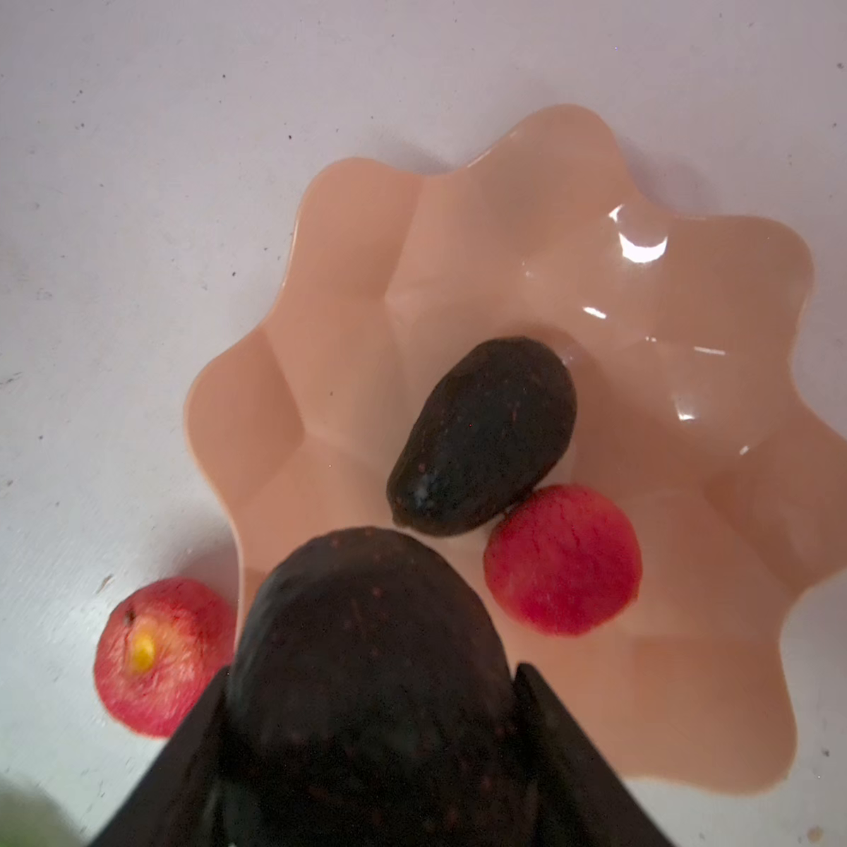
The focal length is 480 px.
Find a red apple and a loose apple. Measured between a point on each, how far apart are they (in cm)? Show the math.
Red apple: at (561, 562), depth ≈ 17.5 cm
Loose apple: at (157, 653), depth ≈ 18.2 cm
Gap in the image plane ≈ 15.6 cm
Depth gap = 18.2 - 17.5 = 0.7 cm
Distance = √(gap in the image plane² + depth gap²) = √(15.6² + 0.7²) = 15.6 cm
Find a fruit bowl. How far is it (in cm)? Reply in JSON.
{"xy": [709, 351], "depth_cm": 20.5}
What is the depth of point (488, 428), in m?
0.184
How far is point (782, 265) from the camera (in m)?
0.184
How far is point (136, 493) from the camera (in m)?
0.232
